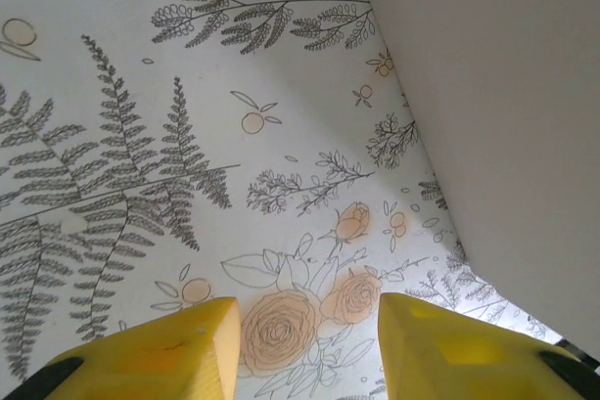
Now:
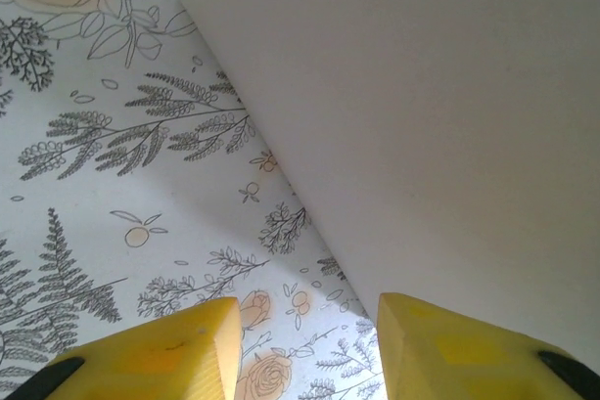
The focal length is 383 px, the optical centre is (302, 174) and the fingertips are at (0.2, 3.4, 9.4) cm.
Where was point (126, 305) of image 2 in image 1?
[237, 193]
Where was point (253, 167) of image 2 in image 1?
[369, 69]
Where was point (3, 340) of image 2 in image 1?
[127, 205]
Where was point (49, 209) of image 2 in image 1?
[175, 78]
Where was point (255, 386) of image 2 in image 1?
[346, 302]
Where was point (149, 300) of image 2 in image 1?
[258, 192]
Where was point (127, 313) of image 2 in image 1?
[237, 201]
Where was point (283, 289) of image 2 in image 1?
[383, 207]
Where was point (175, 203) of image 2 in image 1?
[291, 94]
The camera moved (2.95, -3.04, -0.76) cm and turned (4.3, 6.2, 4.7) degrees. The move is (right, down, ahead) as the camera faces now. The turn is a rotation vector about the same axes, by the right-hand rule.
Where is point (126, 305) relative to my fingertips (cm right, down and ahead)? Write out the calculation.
Same point in image 1: (237, 193)
Lens distortion: small
Without the rotation = (237, 193) rotated by (-4.3, -6.2, -4.7) degrees = (196, 230)
Shift in y = 230 - 305 = -75 px
Pixels from centre = 230 - 174 = 56 px
Depth = (focal length · move down - pixels from centre · move ahead) / shift = (383 · (-3.04) - 56 · (-0.76)) / (-75) = (-1164.32 - (-42.56)) / (-75) = -1121.76 / (-75) = 15.0 cm
Right of the camera = (x - centre x) · depth / focal length = (126 - 302) · 15.0 / 383 = -6.9 cm
Down from the camera = (y - centre y) · depth / focal length = (305 - 174) · 15.0 / 383 = 5.1 cm
From the fingertips = (right, down, depth) - fingertips = (-6.9, 5.1, 15.0) - (0.2, 3.4, 9.4) = (-7.1, 1.7, 5.6) cm
Is that point where the fingertips would close? no
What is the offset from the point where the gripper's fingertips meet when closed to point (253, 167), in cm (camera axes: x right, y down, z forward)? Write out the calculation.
Same point in image 1: (369, 69)
Lens distortion: small
Without the rotation = (369, 69) rotated by (-4.3, -6.2, -4.7) degrees = (319, 97)
Shift in y = 97 - 167 = -70 px
Pixels from centre = 97 - 174 = -77 px
Depth = (focal length · move down - pixels from centre · move ahead) / shift = (383 · (-3.04) - (-77) · (-0.76)) / (-70) = (-1164.32 - 58.52) / (-70) = -1222.84 / (-70) = 17.5 cm
Right of the camera = (x - centre x) · depth / focal length = (253 - 302) · 17.5 / 383 = -2.2 cm
Down from the camera = (y - centre y) · depth / focal length = (167 - 174) · 17.5 / 383 = -0.3 cm
From the fingertips = (right, down, depth) - fingertips = (-2.2, -0.3, 17.5) - (0.2, 3.4, 9.4) = (-2.4, -3.7, 8.1) cm
Is that point where the fingertips would close? no
